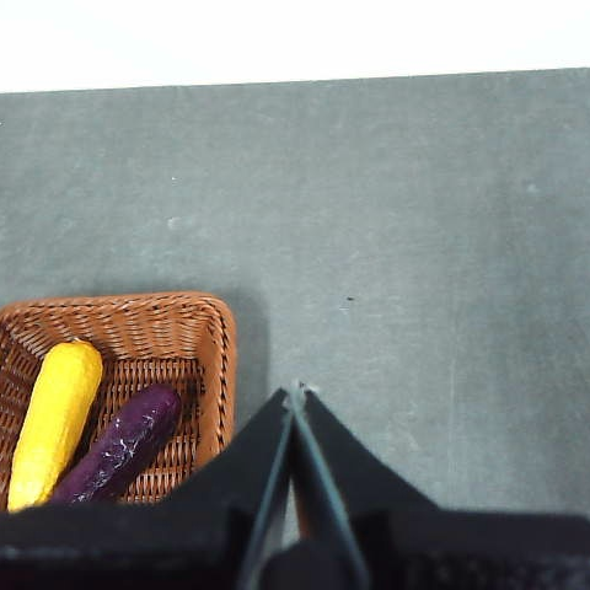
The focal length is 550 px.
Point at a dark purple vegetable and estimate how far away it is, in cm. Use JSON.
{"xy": [124, 444], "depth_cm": 38.4}
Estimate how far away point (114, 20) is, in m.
0.543
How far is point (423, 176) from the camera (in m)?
0.562
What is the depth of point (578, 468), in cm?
42.1
